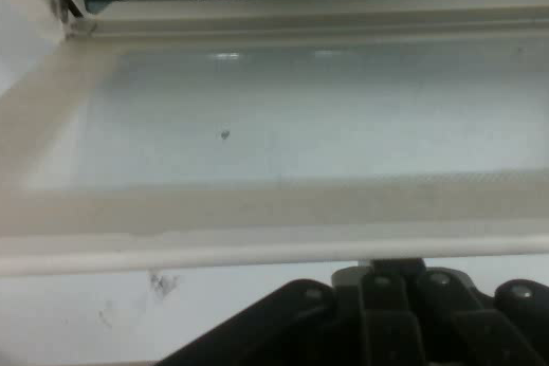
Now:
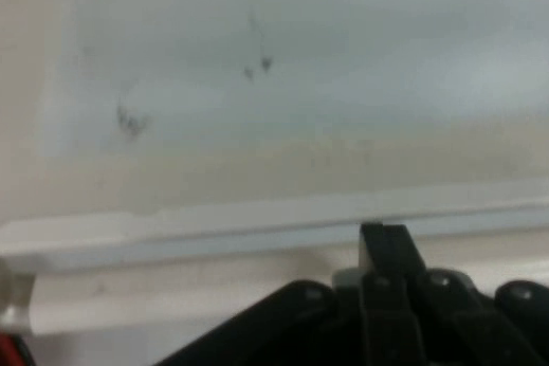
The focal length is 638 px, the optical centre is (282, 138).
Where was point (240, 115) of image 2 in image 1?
[265, 277]
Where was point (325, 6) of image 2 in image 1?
[349, 173]
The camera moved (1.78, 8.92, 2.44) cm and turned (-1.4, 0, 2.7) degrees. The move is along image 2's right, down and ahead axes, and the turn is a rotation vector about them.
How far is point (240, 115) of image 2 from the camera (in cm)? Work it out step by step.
In image 1: (265, 277)
Lens distortion: small
With the camera's turn undone = (265, 277) rotated by (1.4, 0, -2.7) degrees = (271, 261)
Parallax in y = 261 − 115 = 146 px
Pixels from centre = 261 − 138 = 123 px
Depth = (focal length × move down − pixels from centre × move ahead) / parallax = (638 × 8.92 − 123 × 2.44) / 146 = (5690.96 − 300.12) / 146 = 5390.84 / 146 = 36.9 cm
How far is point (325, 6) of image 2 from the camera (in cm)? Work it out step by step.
In image 1: (349, 173)
Lens distortion: small
With the camera's turn undone = (349, 173) rotated by (1.4, 0, -2.7) degrees = (350, 154)
Parallax in y = 154 − 6 = 148 px
Pixels from centre = 154 − 138 = 16 px
Depth = (focal length × move down − pixels from centre × move ahead) / parallax = (638 × 8.92 − 16 × 2.44) / 148 = (5690.96 − 39.04) / 148 = 5651.92 / 148 = 38.2 cm
